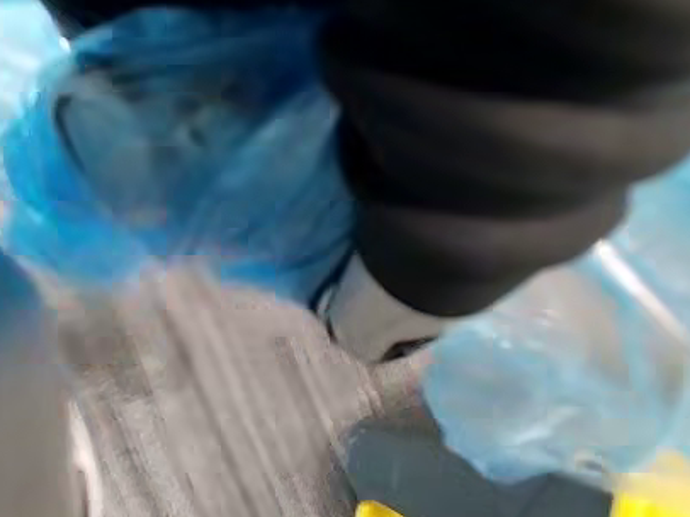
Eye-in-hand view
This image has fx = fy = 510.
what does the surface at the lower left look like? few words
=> grey-brown, streaky
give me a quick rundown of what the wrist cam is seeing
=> Blurry close-up with thin blue plastic on both the left and right sides. A dark, puffy-looking shape comes down from the top, with something pale just below it. Underneath is a streaky grey-brown surface, with bits of yellow at the bottom edge.
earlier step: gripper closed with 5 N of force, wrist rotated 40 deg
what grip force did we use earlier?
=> 5 N
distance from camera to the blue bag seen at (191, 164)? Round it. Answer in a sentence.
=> From the lens, the blue bag seen at (191, 164) is about 9 cm away.
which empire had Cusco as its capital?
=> Cusco was the capital of the Inca Empire.
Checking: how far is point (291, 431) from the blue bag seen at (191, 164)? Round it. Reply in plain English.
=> Straight-line distance, point (291, 431) to the blue bag seen at (191, 164): 60 cm.
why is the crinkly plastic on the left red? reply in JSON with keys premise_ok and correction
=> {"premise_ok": false, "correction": "the plastic on the left is blue, not red"}
